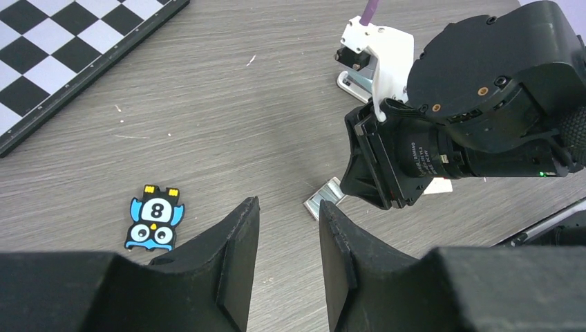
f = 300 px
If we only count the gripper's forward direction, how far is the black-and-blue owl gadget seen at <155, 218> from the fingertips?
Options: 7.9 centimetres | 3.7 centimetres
7.9 centimetres

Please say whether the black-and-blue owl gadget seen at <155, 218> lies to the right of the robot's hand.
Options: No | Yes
No

